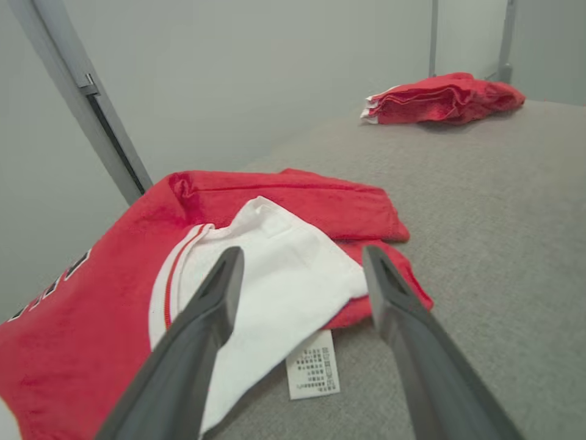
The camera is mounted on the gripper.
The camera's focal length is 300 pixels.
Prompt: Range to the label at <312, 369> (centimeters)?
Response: 14.6

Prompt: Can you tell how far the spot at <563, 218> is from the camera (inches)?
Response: 8.3

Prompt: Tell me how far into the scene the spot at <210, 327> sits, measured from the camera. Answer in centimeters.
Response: 7.6

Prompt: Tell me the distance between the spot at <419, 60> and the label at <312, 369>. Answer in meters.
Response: 1.111

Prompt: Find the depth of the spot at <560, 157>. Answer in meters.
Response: 0.279

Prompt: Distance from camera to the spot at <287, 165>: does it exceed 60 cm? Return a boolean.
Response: false

